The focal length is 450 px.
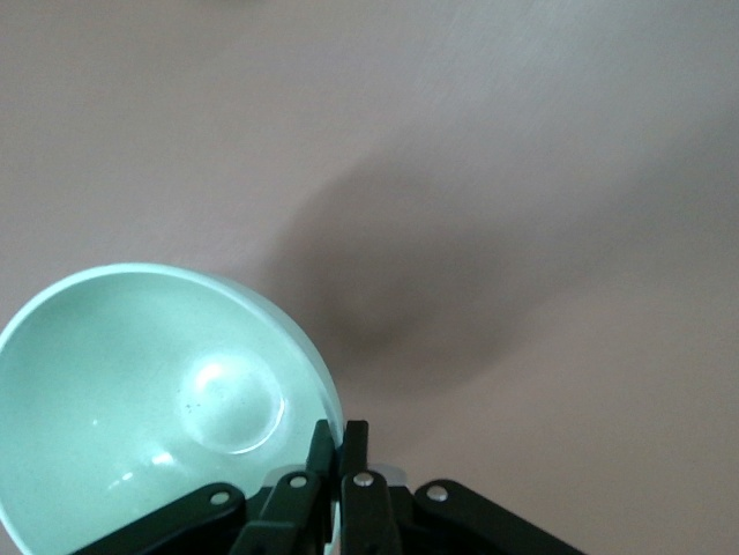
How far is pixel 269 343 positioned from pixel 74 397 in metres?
0.079

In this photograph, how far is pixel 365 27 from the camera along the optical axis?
22.6 centimetres

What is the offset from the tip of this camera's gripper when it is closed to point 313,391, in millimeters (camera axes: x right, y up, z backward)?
(-13, 14, -19)

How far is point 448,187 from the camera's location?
0.786ft

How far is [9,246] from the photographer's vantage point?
0.910 ft

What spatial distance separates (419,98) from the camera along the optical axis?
23.1 centimetres

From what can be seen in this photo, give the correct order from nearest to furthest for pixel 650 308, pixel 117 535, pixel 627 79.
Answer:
pixel 117 535, pixel 627 79, pixel 650 308

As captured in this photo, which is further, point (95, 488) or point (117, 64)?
point (117, 64)

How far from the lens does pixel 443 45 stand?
8.81 inches

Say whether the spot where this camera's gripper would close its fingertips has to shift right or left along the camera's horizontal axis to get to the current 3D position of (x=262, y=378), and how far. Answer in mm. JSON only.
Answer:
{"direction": "left", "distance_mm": 37}

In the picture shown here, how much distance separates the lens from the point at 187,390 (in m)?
0.195

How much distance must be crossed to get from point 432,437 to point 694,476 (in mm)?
155

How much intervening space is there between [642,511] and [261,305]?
27.1 centimetres

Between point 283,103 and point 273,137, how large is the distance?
0.061ft

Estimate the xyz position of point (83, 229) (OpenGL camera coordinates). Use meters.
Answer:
(-0.175, 0.030, -0.269)

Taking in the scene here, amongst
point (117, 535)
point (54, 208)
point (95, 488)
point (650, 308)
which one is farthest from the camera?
point (54, 208)

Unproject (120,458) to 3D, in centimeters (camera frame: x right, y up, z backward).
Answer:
(-10.5, -7.5, -18.5)

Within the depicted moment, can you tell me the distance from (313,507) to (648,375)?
22.3 cm

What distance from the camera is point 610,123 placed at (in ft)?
0.732

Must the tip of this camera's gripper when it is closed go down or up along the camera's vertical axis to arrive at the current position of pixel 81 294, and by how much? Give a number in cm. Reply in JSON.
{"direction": "up", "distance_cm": 5.4}

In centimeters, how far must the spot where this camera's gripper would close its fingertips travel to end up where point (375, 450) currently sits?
12.7

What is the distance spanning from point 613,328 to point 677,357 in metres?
0.039

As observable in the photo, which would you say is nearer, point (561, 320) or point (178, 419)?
point (178, 419)

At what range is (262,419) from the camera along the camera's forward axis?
0.198 meters

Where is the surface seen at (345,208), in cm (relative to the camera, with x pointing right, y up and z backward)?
(-1.5, 3.9, -24.8)

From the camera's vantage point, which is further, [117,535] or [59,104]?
[59,104]

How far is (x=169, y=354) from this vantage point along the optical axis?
7.36 inches
